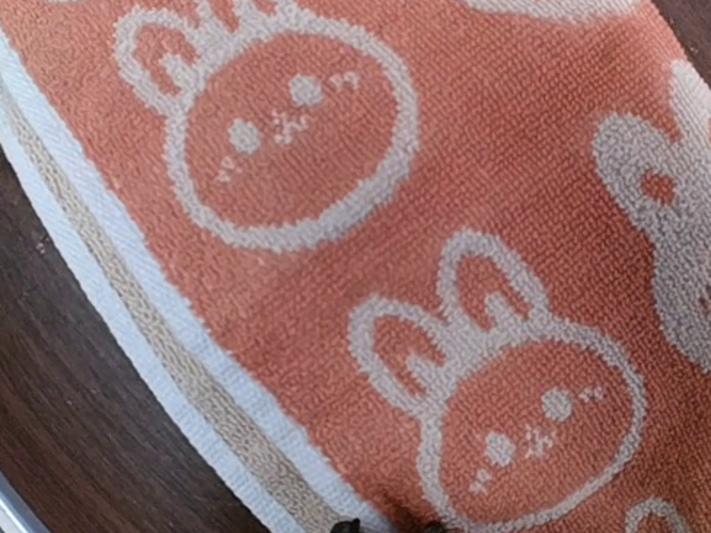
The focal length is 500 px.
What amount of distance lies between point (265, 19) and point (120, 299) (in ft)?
0.21

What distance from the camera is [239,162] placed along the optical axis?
0.296 ft

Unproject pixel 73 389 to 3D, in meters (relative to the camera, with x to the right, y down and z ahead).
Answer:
(-0.066, 0.028, 0.100)

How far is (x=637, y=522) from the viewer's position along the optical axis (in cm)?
9.0

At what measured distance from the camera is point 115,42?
0.09 metres

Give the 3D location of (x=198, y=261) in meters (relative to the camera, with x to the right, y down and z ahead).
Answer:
(-0.030, -0.001, 0.090)

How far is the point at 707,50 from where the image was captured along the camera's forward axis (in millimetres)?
93

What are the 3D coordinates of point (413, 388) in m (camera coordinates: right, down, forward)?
(0.011, 0.023, 0.091)

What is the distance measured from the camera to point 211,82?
3.55 inches

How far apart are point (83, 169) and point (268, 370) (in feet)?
0.19

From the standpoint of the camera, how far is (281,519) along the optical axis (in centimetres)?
9.7

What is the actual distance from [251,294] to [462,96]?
54mm

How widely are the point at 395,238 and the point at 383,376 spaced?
0.085 ft

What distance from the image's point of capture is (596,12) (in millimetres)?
80

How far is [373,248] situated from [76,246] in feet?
0.21

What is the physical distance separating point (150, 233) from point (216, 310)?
2.0 cm

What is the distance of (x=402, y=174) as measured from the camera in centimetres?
8.9

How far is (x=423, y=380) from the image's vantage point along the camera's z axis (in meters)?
0.09
